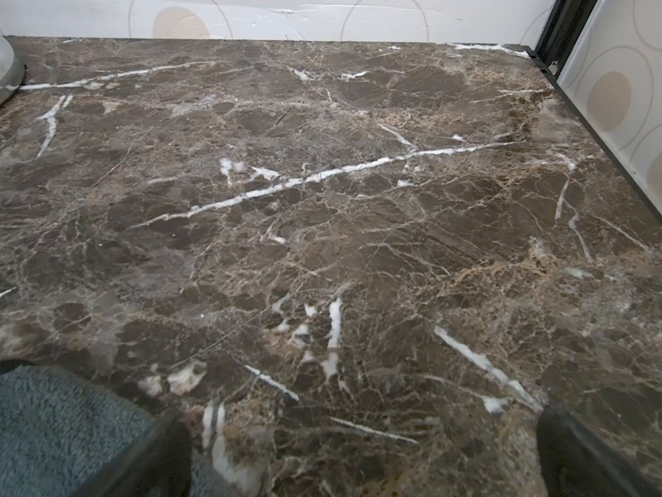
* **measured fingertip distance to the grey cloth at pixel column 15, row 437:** 14 cm.
